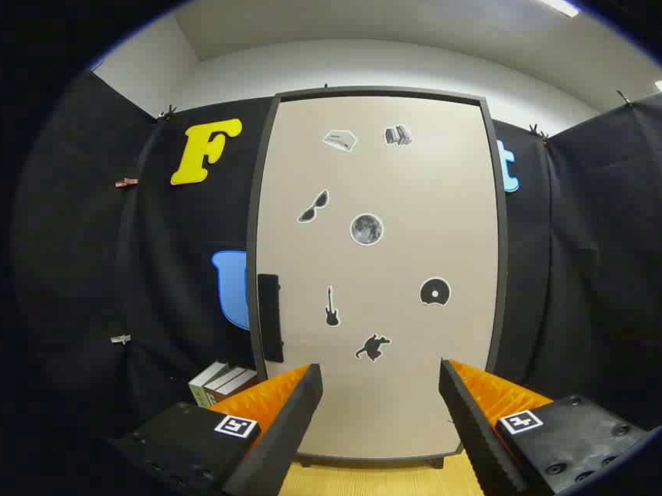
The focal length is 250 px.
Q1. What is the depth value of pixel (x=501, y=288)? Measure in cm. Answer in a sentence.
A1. The distance between the lens and pixel (x=501, y=288) is 25.8 cm.

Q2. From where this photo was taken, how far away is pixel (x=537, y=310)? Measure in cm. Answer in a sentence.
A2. The photo places pixel (x=537, y=310) at a depth of 66.5 cm.

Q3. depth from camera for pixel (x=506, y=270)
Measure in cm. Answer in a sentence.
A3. Pixel (x=506, y=270) lies at roughly 25.7 cm from the camera.

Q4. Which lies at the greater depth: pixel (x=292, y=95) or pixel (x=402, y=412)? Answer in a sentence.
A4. Between pixel (x=292, y=95) and pixel (x=402, y=412), the one lying at greater depth is pixel (x=292, y=95).

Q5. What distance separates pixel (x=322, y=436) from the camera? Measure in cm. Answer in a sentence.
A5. Looking through the camera, pixel (x=322, y=436) is about 28.8 cm away.

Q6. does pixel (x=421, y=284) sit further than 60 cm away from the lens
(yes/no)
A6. No

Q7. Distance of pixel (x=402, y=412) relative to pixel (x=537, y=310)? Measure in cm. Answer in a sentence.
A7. The distance separating pixel (x=537, y=310) and pixel (x=402, y=412) is roughly 75.3 cm.

